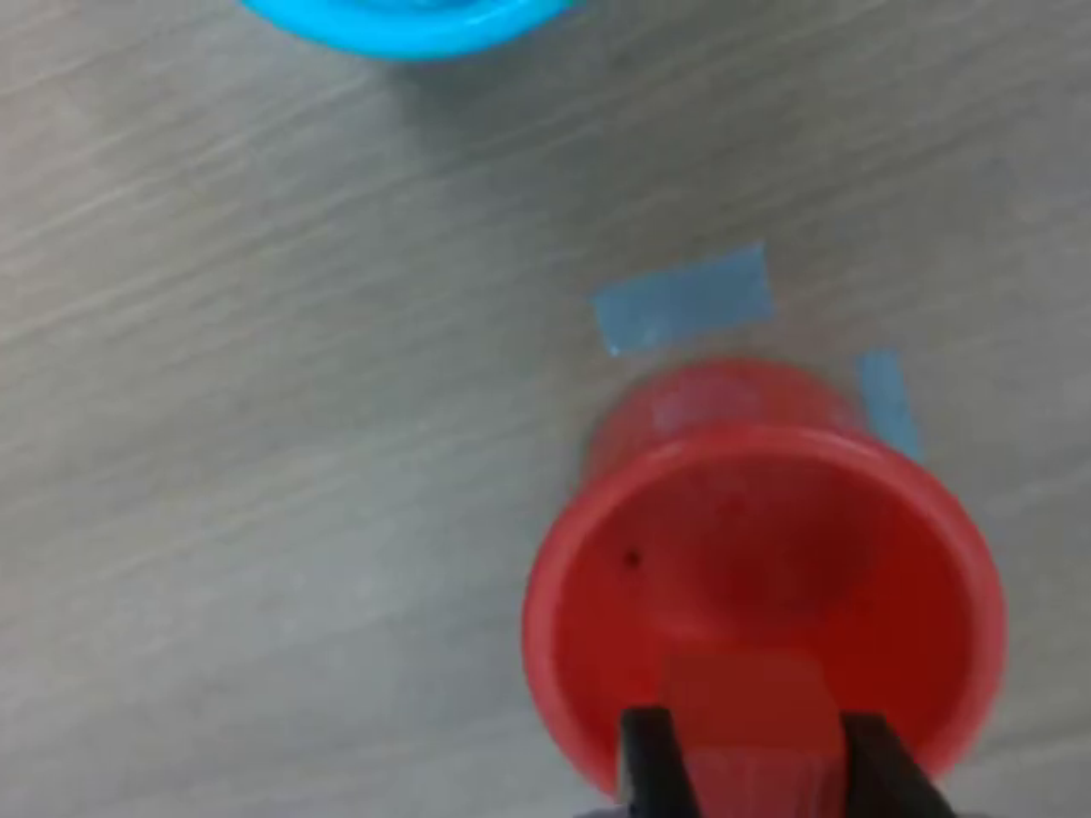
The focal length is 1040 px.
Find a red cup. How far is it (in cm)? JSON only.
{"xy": [715, 544], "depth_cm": 27.8}
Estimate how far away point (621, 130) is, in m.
0.251
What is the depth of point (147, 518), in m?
0.295
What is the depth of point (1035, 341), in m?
0.259
